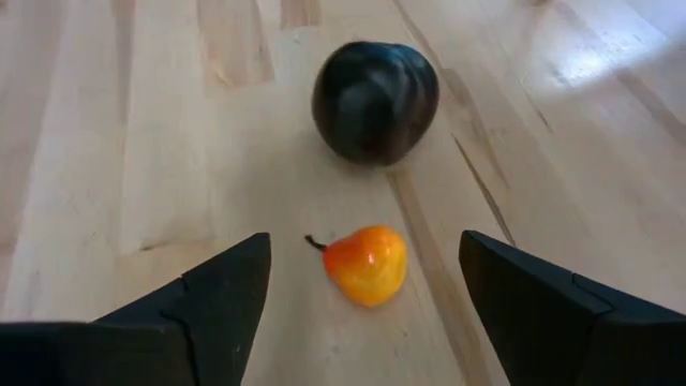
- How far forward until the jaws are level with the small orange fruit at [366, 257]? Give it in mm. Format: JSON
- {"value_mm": 19}
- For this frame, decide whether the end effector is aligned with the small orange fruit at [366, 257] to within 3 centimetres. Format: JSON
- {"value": true}
